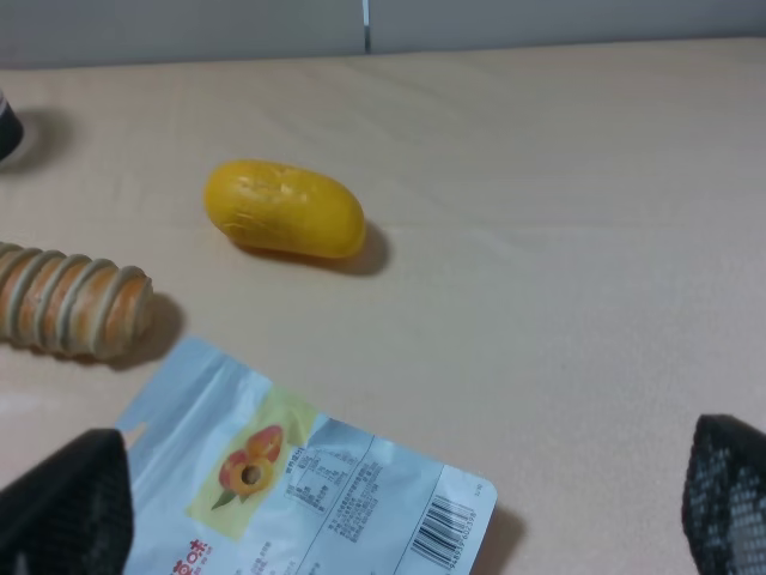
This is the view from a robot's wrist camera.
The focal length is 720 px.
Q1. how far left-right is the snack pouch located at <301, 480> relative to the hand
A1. Close to 4.3 cm left.

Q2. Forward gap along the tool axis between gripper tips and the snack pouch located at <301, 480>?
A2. 19.8 cm.

